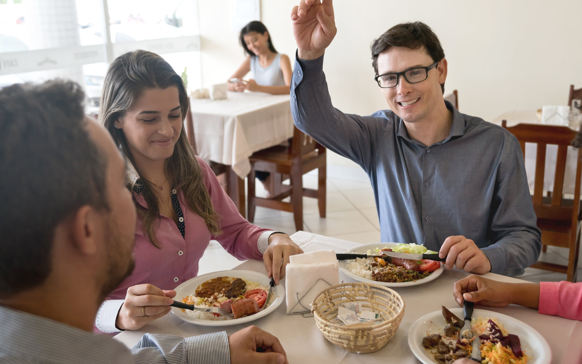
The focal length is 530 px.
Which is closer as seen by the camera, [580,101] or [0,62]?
[580,101]

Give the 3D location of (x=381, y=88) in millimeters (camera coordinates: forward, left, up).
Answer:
(1879, -327, 337)

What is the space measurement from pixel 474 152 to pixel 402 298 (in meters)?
0.69

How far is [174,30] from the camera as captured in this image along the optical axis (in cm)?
604

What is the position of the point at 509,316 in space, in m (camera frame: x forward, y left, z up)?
(1.16, -0.50, -0.31)

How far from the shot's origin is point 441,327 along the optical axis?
1.15 m

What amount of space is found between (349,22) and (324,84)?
352 cm

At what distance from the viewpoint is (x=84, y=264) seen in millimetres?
740

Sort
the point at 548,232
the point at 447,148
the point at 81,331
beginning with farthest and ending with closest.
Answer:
the point at 548,232, the point at 447,148, the point at 81,331

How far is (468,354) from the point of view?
3.37 ft

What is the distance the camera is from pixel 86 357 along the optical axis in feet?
2.33

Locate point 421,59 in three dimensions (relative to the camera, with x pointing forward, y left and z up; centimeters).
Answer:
(172, -43, 41)

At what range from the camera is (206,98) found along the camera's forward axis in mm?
4259

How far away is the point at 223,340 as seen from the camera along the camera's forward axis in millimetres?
1039

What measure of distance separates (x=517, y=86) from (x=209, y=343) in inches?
163

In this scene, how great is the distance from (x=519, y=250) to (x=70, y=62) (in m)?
4.56

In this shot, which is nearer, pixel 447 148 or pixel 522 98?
pixel 447 148

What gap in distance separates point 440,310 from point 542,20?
151 inches

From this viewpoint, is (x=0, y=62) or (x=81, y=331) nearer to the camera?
(x=81, y=331)

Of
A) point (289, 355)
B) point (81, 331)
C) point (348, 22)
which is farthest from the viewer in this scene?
point (348, 22)

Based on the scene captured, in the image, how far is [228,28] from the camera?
5.92 m

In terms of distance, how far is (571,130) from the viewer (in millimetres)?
2444

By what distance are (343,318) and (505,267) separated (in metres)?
0.56
